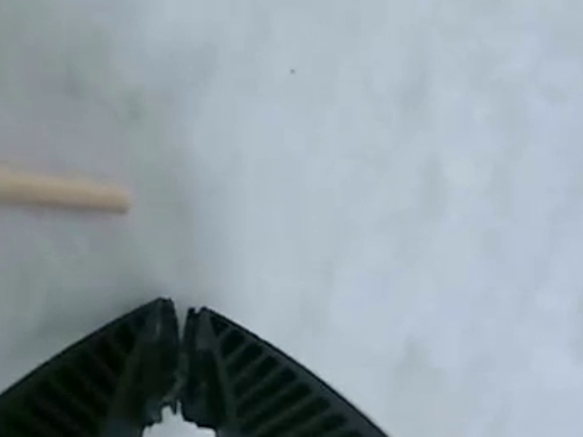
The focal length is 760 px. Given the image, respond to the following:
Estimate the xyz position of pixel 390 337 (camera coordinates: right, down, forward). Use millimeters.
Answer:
(17, 21, 137)

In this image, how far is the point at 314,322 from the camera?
0.133 meters

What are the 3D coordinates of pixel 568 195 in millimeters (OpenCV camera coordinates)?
(48, -4, 139)

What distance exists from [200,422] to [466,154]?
0.207 feet

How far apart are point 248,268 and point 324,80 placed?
34 millimetres

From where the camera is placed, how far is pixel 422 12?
127mm

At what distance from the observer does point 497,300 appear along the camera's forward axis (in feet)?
0.461

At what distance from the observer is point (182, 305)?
0.417 ft

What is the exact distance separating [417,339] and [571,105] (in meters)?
0.048

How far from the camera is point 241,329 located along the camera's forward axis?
0.118 metres

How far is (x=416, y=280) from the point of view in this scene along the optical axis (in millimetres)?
136

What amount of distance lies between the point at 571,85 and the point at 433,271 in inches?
1.55

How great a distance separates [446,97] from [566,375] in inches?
2.25

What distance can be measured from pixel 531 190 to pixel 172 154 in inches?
2.48

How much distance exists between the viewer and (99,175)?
12.0 cm

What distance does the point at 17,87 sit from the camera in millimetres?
114

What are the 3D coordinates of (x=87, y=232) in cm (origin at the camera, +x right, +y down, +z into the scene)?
(-3.3, 0.2, 12.1)

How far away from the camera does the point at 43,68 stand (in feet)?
0.376
